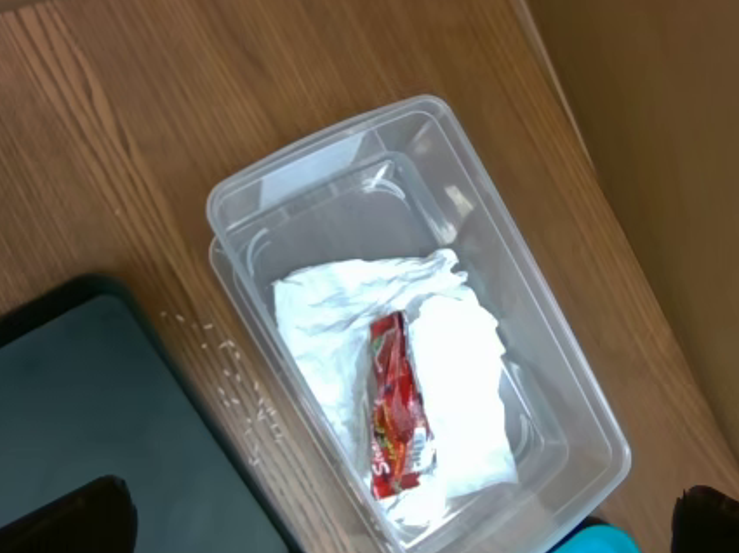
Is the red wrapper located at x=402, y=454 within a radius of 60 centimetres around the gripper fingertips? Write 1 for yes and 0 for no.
1
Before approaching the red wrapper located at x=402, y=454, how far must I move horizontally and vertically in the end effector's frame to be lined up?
left 0.4 centimetres; down 20.3 centimetres
